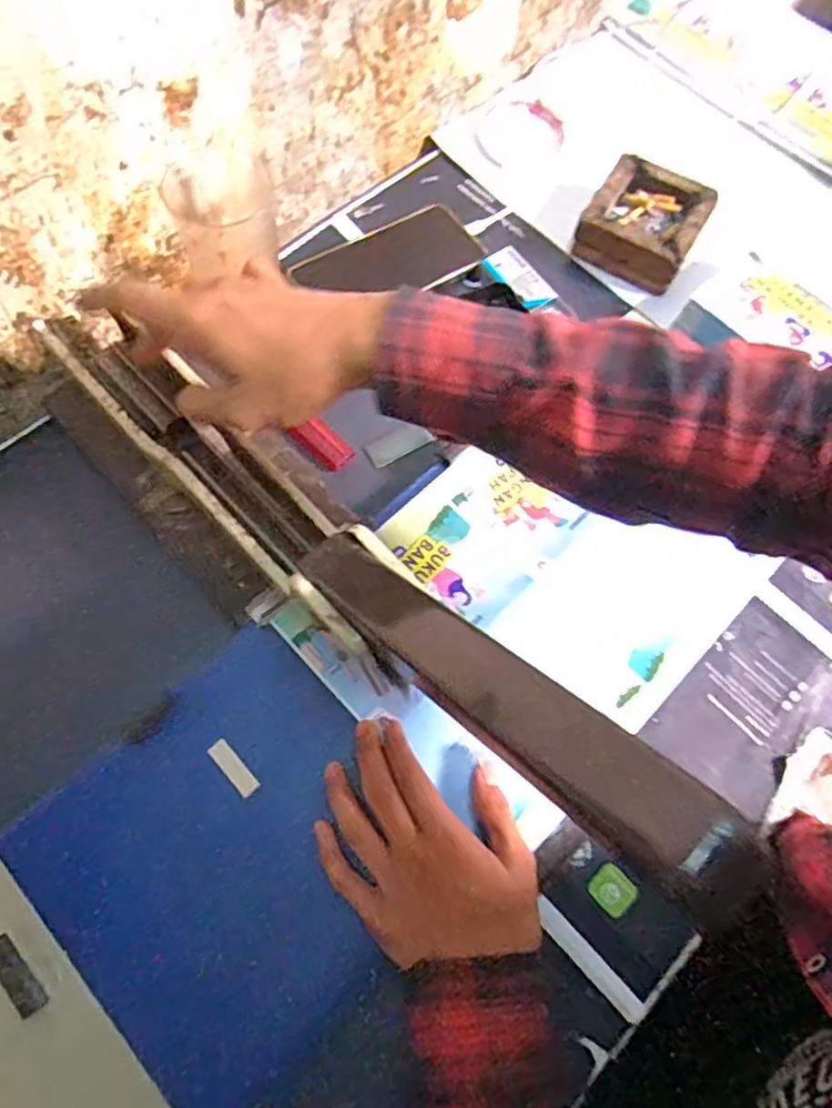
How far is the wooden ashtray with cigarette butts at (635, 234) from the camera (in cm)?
57.1
